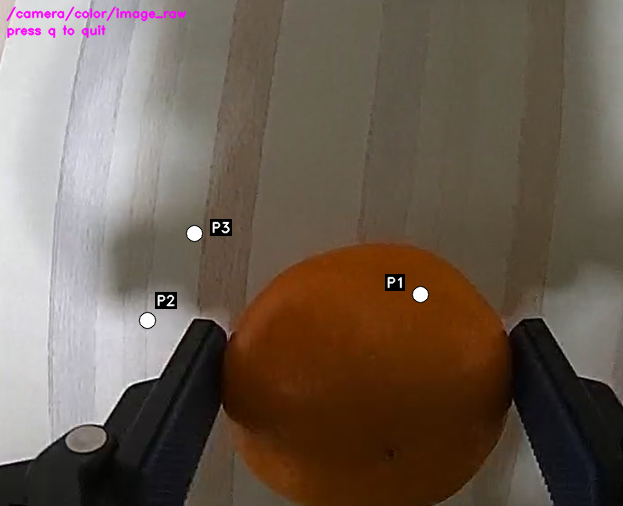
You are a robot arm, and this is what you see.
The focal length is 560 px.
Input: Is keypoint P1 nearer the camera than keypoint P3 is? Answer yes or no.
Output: yes
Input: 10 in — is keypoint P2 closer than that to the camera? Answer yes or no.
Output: yes
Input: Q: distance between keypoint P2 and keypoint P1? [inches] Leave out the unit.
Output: 3.1
